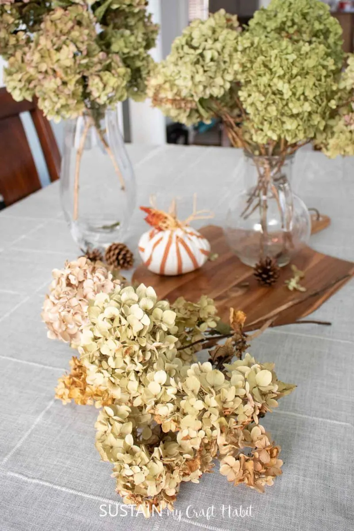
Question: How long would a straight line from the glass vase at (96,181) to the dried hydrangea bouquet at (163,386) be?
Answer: 1.8 feet.

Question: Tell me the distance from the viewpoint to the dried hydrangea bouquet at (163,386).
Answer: 3.2 feet.

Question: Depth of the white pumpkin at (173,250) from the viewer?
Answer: 4.5 feet.

